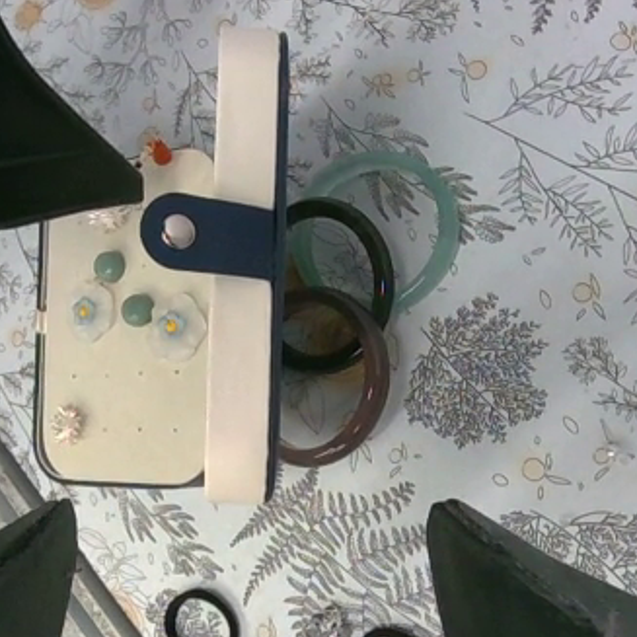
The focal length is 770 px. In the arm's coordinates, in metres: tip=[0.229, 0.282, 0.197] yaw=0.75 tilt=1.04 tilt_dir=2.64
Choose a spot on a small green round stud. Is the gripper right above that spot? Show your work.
Small green round stud: pixel (139, 306)
Where the gripper would land: (475, 495)
Gap right in the picture ≈ -0.140 m
Gap up in the picture ≈ 0.086 m
Picture right, in the arm's axes = (cos(yaw), sin(yaw)) = (cos(0.75), sin(0.75)) = (0.732, 0.682)
Picture up, in the arm's axes = (-sin(yaw), cos(yaw)) = (-0.682, 0.732)
Move = gap right × picture right + gap up × picture up = -0.140 × (0.732, 0.682) + 0.086 × (-0.682, 0.732) = (-0.161, -0.033) m
Target = tip + move = (0.229, 0.282) + (-0.161, -0.033) = (0.068, 0.249) m
Distance to move = √((-0.161)² + (-0.033)²) = 0.164 m
Lined up (within 0.02 m)? 0.164 ≥ 0.02, so no
